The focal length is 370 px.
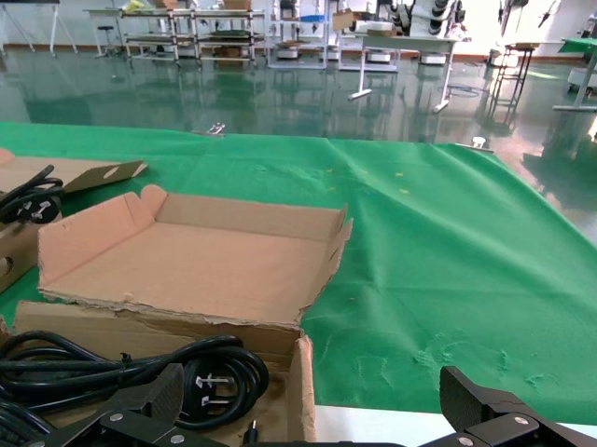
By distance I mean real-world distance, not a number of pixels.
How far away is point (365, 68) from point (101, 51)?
364.0 cm

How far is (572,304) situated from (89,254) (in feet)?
1.529

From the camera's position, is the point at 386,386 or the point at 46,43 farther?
the point at 46,43

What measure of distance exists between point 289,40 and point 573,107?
10.293ft

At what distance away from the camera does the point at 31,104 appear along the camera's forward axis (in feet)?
10.888

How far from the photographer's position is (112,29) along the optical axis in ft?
15.714

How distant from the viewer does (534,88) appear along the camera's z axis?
12.088 feet

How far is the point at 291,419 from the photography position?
22.6 cm

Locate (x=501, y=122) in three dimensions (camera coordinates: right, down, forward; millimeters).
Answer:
(1579, -810, 2846)

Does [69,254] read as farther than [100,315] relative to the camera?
Yes

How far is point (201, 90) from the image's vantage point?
3.644 m

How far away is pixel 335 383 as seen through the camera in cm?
27.6

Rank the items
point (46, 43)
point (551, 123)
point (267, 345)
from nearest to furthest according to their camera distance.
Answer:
point (267, 345)
point (551, 123)
point (46, 43)

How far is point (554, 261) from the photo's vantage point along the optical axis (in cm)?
39.6

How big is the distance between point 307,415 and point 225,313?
0.118 meters

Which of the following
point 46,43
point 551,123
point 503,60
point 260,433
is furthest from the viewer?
point 46,43

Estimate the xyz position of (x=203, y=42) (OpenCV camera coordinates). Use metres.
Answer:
(-1.227, -2.330, 4.612)

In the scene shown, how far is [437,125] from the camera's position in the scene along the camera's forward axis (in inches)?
109.44

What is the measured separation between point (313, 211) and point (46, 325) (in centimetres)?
27.8

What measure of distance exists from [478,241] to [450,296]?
111 mm

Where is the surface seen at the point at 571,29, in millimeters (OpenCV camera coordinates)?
(3001, -2175, 4005)

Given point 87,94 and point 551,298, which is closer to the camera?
point 551,298

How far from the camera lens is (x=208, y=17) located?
14.497 feet
